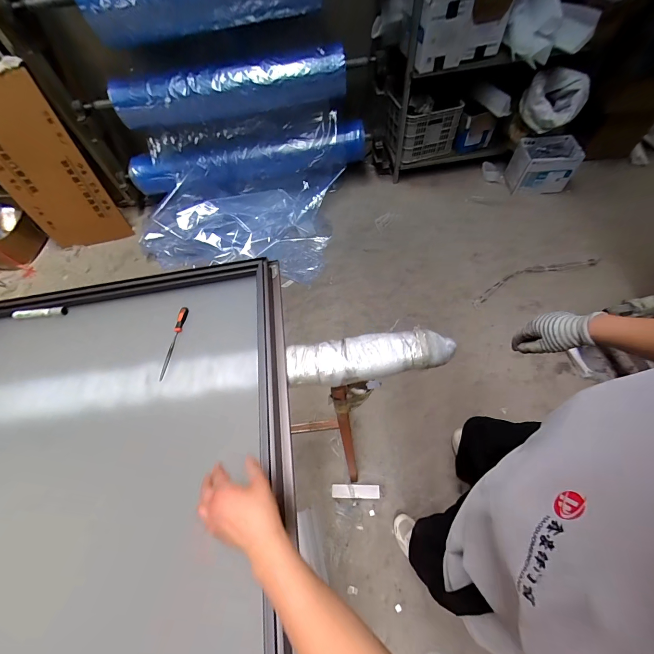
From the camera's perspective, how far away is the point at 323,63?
4.984ft

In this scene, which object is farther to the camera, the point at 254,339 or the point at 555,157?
the point at 555,157

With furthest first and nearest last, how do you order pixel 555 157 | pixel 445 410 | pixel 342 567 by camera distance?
pixel 555 157 → pixel 445 410 → pixel 342 567

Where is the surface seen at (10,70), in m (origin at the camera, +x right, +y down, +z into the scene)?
(-1.494, -1.213, 1.461)

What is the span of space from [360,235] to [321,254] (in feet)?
0.941

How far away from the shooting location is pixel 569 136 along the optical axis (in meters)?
1.884

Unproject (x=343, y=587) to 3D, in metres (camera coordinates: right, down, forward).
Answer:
(0.059, 0.953, 1.129)

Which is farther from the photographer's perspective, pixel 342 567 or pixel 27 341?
pixel 342 567

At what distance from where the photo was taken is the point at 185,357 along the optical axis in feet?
2.144

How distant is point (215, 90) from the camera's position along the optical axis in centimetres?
156.9

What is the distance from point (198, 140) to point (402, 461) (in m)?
2.104

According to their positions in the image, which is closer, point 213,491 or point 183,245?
point 213,491

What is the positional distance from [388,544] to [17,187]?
2.666 metres

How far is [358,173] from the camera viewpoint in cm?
214.0

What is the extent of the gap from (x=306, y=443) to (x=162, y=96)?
1.848m

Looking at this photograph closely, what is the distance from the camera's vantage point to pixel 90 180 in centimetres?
181.0

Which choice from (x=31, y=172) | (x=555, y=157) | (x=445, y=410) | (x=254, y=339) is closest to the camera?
(x=254, y=339)

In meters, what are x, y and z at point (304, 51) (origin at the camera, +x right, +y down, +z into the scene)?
(-0.116, -1.436, 1.609)

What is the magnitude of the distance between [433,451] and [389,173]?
186.9 cm

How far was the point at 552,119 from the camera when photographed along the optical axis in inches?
71.26

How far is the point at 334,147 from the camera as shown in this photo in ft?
6.235

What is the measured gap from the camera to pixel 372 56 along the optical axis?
5.323 feet

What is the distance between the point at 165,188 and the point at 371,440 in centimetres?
191.8
